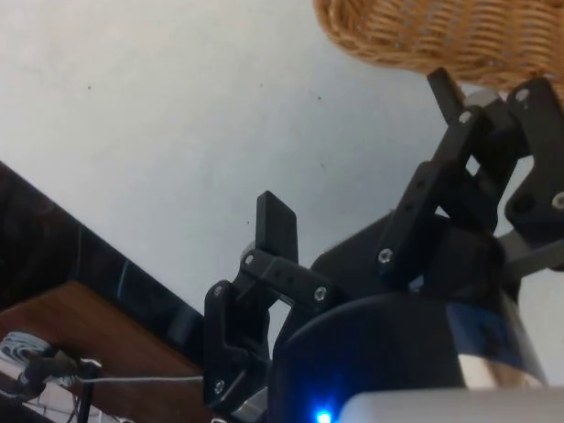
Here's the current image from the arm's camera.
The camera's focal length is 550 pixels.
> What is the depth value of the spot at pixel (92, 147)?
around 51.2 cm
> The spot at pixel (158, 409) closer than the spot at pixel (348, 139)?
no
> Estimate how far from the lens the spot at pixel (395, 183) is.
around 44.8 cm
> Can you tell how far the spot at pixel (61, 206) is from the camera?
around 59.2 cm
> How far off is the spot at pixel (404, 82) from whoever took this picture?
around 37.9 cm
> What depth would a depth sensor at the camera report for the spot at pixel (184, 100)?
around 44.2 cm
